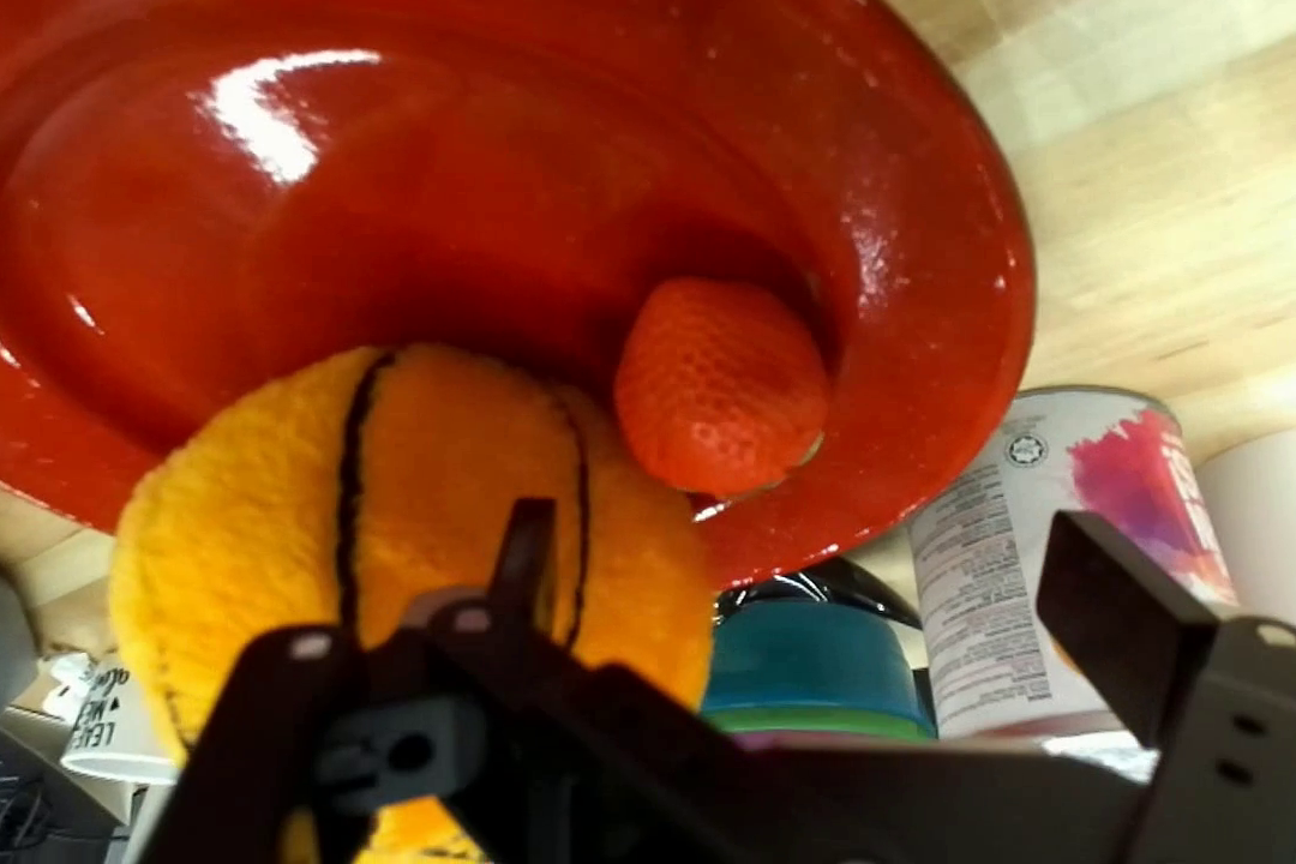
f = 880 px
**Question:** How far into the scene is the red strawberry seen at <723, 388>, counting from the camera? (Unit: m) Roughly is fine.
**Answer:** roughly 0.16 m

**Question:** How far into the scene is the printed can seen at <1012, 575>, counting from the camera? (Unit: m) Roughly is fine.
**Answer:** roughly 0.20 m

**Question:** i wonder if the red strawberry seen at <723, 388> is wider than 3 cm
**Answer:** yes

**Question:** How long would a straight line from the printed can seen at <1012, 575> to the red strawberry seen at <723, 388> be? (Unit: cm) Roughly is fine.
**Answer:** roughly 9 cm

